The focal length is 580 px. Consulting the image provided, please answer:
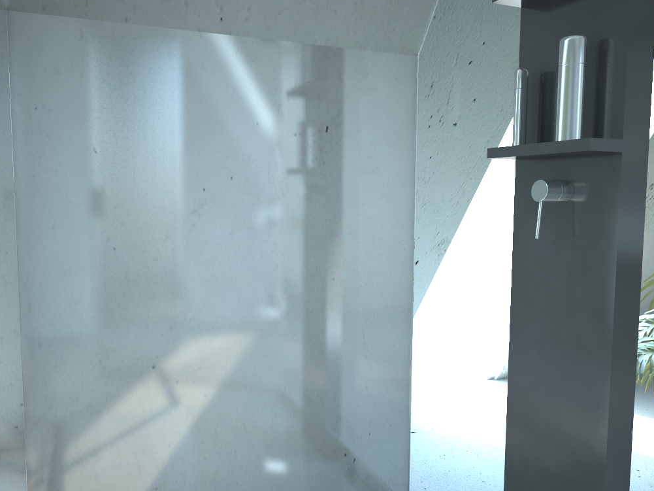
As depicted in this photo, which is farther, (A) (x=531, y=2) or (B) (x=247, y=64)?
(B) (x=247, y=64)

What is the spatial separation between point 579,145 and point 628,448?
1.73ft

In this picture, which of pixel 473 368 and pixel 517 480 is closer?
pixel 517 480

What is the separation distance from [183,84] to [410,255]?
0.76 meters

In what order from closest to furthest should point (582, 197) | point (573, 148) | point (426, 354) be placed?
point (573, 148), point (582, 197), point (426, 354)

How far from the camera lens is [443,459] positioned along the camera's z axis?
1.54 metres

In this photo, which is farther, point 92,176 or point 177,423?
point 177,423

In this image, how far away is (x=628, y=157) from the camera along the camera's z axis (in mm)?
941

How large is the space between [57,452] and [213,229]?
0.62 metres

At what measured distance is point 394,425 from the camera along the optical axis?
1679 mm

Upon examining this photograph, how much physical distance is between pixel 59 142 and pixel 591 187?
3.57ft

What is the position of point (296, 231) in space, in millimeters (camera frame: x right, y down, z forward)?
(-78, -36, 1511)

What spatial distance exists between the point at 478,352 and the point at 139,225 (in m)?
0.86

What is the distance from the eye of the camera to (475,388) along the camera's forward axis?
141cm

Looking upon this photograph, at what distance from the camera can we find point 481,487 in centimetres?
140

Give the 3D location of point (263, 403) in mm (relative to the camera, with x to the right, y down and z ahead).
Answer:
(-166, 412, 1516)

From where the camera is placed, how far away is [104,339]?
4.42 feet

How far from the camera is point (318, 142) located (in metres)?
1.51

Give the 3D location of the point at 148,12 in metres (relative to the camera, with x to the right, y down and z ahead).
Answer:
(-0.40, -0.53, 1.31)

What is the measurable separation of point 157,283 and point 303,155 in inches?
19.2

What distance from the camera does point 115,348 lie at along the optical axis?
1.36 meters

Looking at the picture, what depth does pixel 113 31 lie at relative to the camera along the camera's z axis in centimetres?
130

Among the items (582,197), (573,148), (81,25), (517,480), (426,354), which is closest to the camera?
(573,148)
